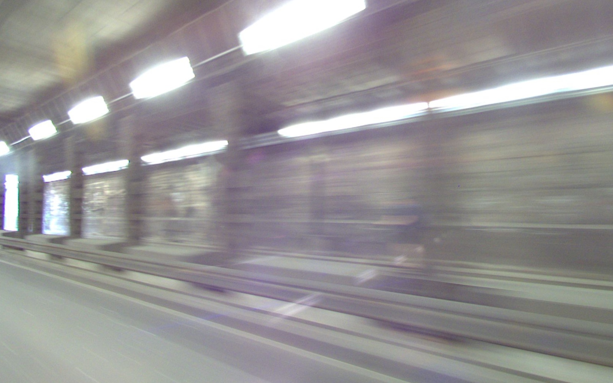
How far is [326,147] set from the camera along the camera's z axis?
1272 cm

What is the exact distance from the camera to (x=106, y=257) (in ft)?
26.1

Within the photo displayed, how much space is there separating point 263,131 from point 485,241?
8.41 meters

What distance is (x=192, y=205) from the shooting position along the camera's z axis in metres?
17.1

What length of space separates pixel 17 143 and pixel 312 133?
11.1 meters

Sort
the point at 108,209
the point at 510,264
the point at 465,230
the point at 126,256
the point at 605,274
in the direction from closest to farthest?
1. the point at 126,256
2. the point at 605,274
3. the point at 510,264
4. the point at 465,230
5. the point at 108,209

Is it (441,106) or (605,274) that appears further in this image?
(605,274)

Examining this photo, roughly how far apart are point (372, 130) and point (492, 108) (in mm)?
3192

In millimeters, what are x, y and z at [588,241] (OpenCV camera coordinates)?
(5908, 1017, 8375)

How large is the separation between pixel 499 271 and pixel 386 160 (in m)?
4.08

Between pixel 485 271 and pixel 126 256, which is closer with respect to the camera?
pixel 126 256

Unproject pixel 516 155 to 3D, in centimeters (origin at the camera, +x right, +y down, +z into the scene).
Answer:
(494, -82, 937)

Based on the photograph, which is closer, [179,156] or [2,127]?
[2,127]

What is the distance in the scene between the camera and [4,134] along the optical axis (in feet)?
46.9

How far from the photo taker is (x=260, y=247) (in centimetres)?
1425

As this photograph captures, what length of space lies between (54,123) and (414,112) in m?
11.3

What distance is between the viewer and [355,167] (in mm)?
11992

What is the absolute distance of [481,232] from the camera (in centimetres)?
961

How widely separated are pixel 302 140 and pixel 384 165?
123 inches

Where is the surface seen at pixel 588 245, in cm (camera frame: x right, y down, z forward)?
(591, 111, 837)

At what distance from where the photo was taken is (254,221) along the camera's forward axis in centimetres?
1452

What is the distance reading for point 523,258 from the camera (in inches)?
359

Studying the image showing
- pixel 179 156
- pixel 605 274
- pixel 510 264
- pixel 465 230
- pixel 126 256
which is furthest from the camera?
pixel 179 156
